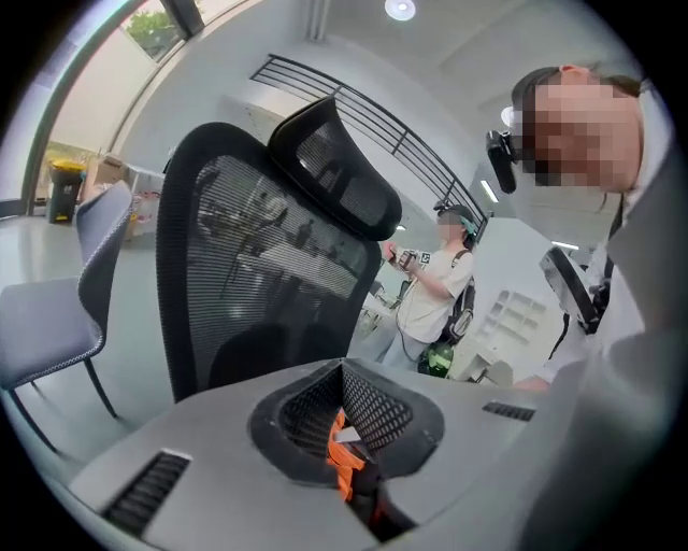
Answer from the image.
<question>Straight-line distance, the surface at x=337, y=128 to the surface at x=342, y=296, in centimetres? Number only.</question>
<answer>34.9</answer>
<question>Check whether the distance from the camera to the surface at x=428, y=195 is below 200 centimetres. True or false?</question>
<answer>False.</answer>
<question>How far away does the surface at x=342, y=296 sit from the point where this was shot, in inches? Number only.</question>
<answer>15.8</answer>
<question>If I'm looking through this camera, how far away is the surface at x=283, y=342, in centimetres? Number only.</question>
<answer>29.5</answer>
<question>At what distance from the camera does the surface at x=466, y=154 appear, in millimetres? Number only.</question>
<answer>2865</answer>
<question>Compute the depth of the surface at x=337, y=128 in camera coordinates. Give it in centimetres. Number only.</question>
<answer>21.4</answer>
